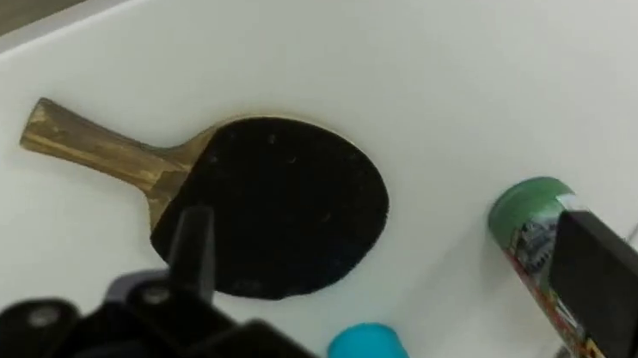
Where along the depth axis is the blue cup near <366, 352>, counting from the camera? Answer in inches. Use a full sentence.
From the viewpoint of this photo, the blue cup near <366, 352> is 20.4 in away.
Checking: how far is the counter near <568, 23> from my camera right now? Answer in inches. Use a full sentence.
From where the picture was taken, the counter near <568, 23> is about 16.1 in away.
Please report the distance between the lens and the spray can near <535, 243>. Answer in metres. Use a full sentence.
In camera coordinates, the spray can near <535, 243> has a depth of 0.441 m.
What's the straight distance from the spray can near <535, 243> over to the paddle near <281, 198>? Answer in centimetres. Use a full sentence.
Between the spray can near <535, 243> and the paddle near <281, 198>, the distance is 17.3 cm.
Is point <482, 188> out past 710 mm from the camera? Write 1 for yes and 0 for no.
0
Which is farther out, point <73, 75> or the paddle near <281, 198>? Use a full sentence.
Of point <73, 75> and the paddle near <281, 198>, the more distant from the viewpoint is the paddle near <281, 198>.
